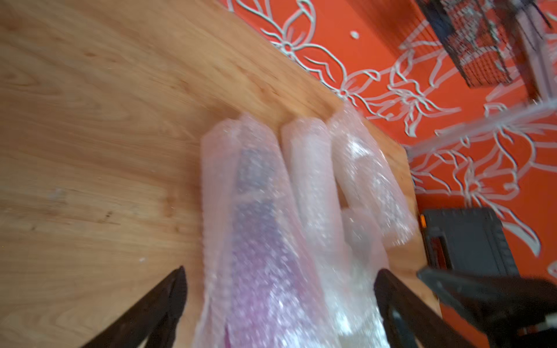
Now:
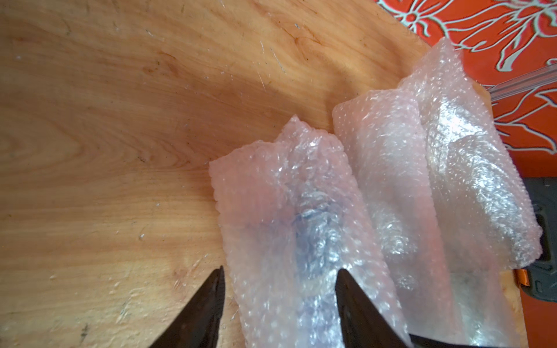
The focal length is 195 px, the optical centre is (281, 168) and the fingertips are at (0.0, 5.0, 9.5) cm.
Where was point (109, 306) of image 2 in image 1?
[125, 204]
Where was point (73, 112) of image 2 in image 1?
[130, 98]
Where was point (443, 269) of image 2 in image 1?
[336, 218]
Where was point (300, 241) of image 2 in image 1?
[239, 164]
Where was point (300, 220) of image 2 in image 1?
[241, 155]
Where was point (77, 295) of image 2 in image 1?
[110, 192]
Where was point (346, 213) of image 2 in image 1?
[268, 157]
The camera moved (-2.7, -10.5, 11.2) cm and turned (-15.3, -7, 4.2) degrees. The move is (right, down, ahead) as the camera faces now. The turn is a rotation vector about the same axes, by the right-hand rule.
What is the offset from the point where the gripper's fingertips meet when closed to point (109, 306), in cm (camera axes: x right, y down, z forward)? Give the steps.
Same point in image 1: (125, 204)
Lens distortion: small
Without the rotation = (125, 204) rotated by (15.3, 7, -4.2) degrees = (164, 160)
Parallax in y = 160 - 306 = -146 px
Pixels from centre = 160 - 168 = -8 px
Depth = (focal length * move down - pixels from centre * move ahead) / parallax = (195 * (-10.5) - (-8) * 11.2) / (-146) = (-2047.5 - (-89.6)) / (-146) = -1957.9 / (-146) = 13.4 cm
Right of the camera: about -11.8 cm
Down from the camera: about 8.9 cm
Offset = (right, down, depth) - fingertips = (-11.8, 8.9, 13.4) - (0.0, 5.0, 9.5) = (-11.8, 3.9, 3.9) cm
Would the fingertips close on that exact spot? no
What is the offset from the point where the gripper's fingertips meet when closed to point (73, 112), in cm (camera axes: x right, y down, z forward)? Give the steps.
Same point in image 1: (130, 98)
Lens distortion: small
Without the rotation = (130, 98) rotated by (15.3, 7, -4.2) degrees = (142, 53)
Parallax in x = 142 - 73 = 69 px
Pixels from centre = 142 - 281 = -139 px
Depth = (focal length * move right - pixels from centre * move ahead) / parallax = (195 * (-2.7) - (-139) * 11.2) / 69 = (-526.5 - (-1556.8)) / 69 = 1030.3 / 69 = 14.9 cm
Right of the camera: about -15.9 cm
Down from the camera: about -4.0 cm
Offset = (right, down, depth) - fingertips = (-15.9, -4.0, 14.9) - (0.0, 5.0, 9.5) = (-15.9, -9.0, 5.4) cm
Would the fingertips close on that exact spot? no
